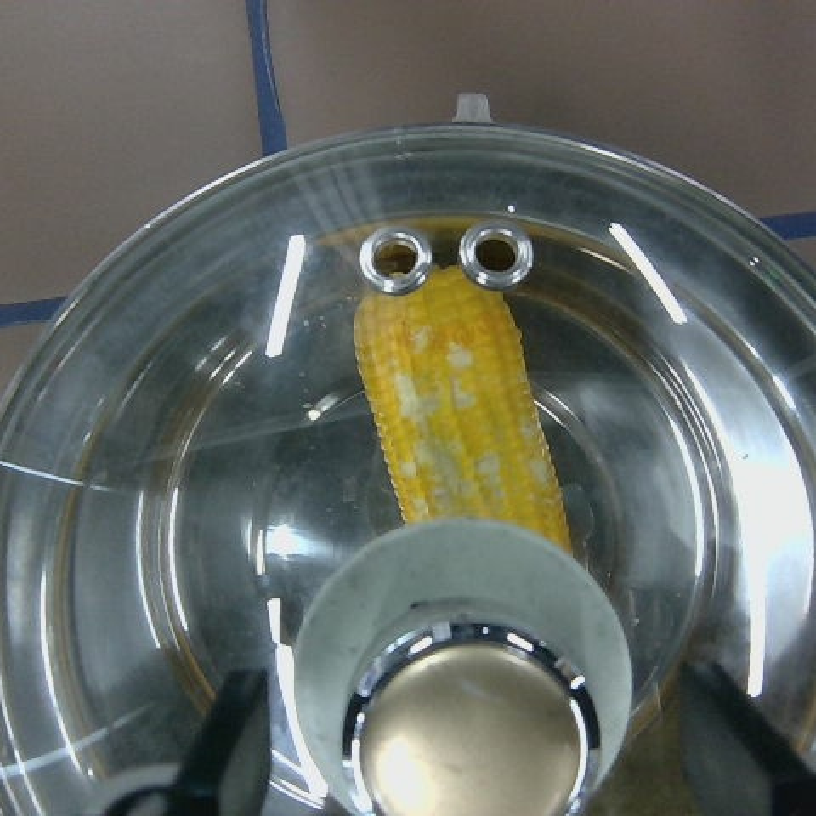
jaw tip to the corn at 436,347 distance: 9.9 cm
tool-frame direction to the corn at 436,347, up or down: up
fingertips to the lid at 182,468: 13.1 cm
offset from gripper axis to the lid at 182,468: 8.5 cm left; 3.1 cm up
